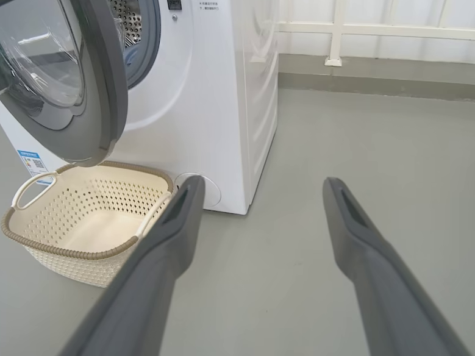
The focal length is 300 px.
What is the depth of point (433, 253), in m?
0.565
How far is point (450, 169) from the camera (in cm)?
77.5
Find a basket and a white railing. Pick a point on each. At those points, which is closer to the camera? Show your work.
Basket: at (80, 227), depth ≈ 64.8 cm
White railing: at (337, 27), depth ≈ 109.1 cm
Comparison: 64.8 < 109.1
Closer to the camera: basket
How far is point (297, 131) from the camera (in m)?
0.955
